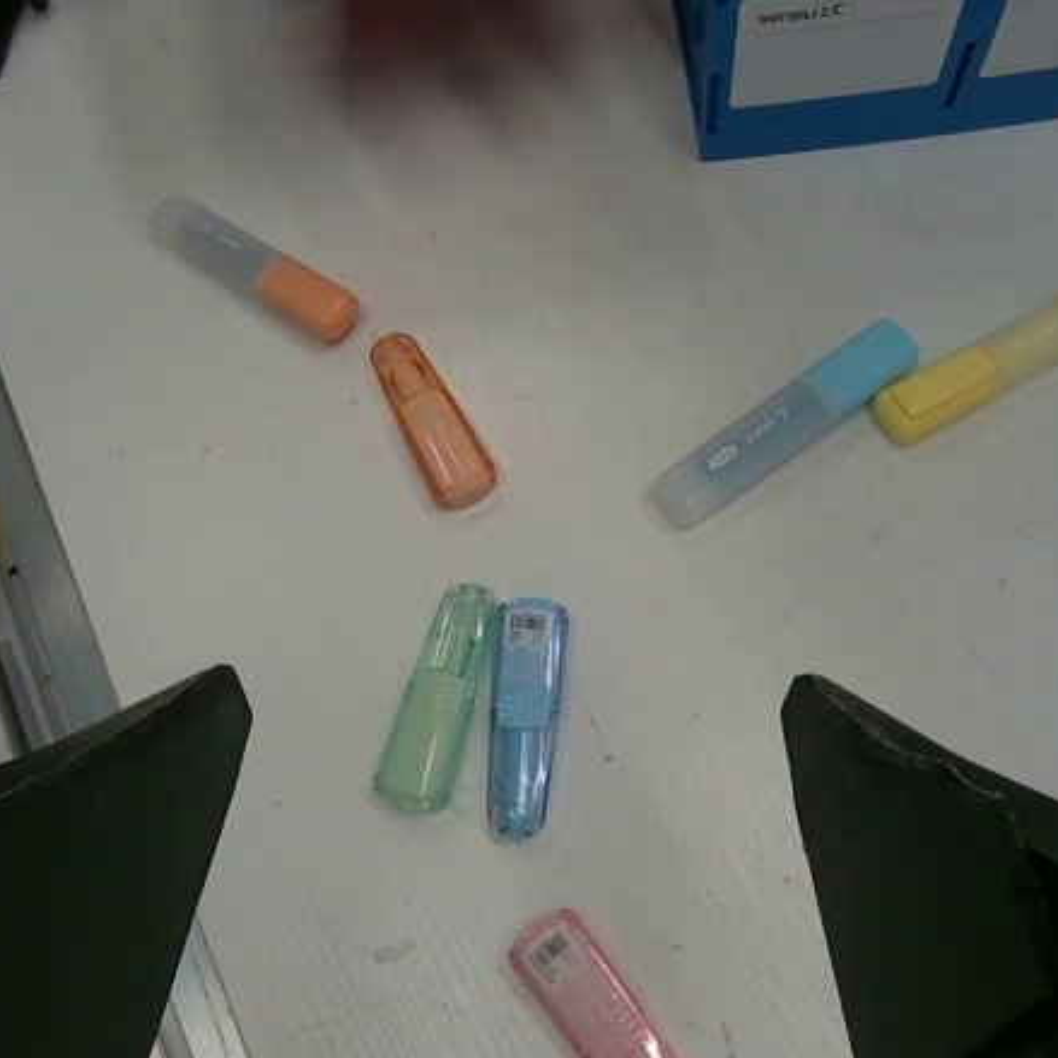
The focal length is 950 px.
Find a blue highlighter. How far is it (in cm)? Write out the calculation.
Location: (529, 716)
Edge pixels: (513, 838), (535, 598)
Size in the image = √((535 − 513)² + (838 − 598)²) = 241 px
True size ≈ 8.5 cm
Distance from the camera = focal length × true size / size in the image = 950 × 8.5 / 241 = 33.5 cm
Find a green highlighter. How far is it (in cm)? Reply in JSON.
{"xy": [435, 731], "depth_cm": 33.3}
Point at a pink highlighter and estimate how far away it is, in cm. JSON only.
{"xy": [613, 1032], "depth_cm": 29.4}
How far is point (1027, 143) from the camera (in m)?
0.415
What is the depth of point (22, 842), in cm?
8.9
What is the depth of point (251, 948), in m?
0.325
